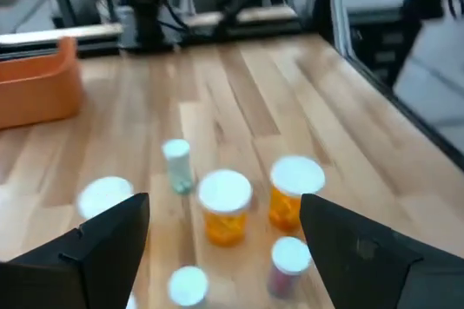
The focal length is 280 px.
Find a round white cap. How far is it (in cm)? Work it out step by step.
Pixel: (188, 283)
Endpoints: (168, 286), (208, 286)
Size in pixels = 208 - 168 = 40 px
Real size ≈ 2.7 cm
Depth = focal length * real size / size in pixels = 280 * 2.7 / 40 = 18.9 cm
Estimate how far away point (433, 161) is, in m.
0.329
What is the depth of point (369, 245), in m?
0.069
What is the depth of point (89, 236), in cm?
6.9
